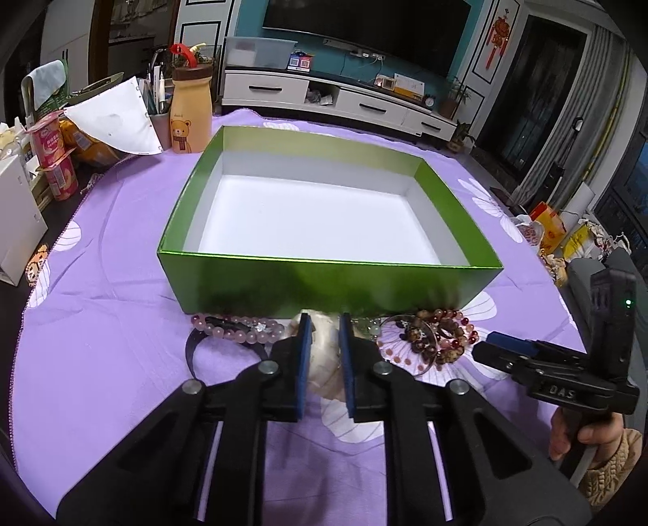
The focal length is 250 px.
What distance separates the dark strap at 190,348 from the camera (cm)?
About 15.3 centimetres from the camera.
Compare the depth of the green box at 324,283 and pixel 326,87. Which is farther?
Pixel 326,87 is deeper.
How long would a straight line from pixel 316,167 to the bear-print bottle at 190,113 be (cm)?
~20.8 centimetres
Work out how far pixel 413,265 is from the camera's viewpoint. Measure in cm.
I'd say 15.9 centimetres.
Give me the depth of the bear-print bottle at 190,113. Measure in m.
Maybe 0.279 metres.
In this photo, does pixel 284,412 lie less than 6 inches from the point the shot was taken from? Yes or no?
Yes.
